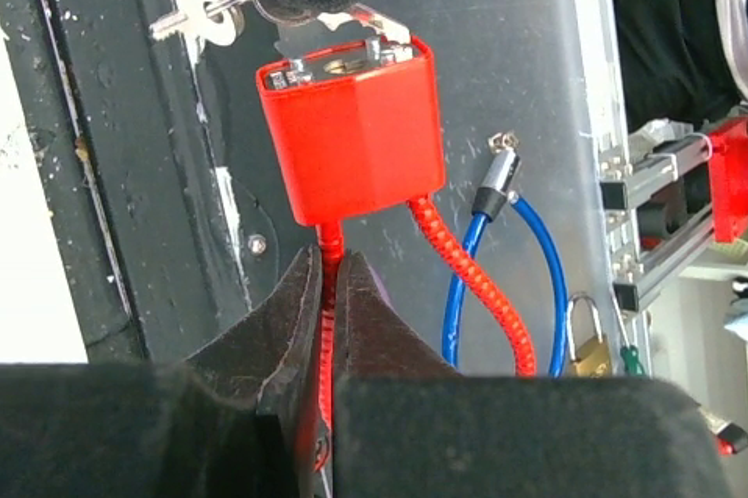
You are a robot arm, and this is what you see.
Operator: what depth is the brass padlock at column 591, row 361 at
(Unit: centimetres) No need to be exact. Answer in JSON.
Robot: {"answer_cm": 61}
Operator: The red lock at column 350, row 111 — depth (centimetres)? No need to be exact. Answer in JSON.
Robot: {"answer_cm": 11}
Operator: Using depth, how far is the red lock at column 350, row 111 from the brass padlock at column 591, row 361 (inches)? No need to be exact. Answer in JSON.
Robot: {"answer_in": 23}
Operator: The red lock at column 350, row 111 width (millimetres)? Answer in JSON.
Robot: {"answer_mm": 32}
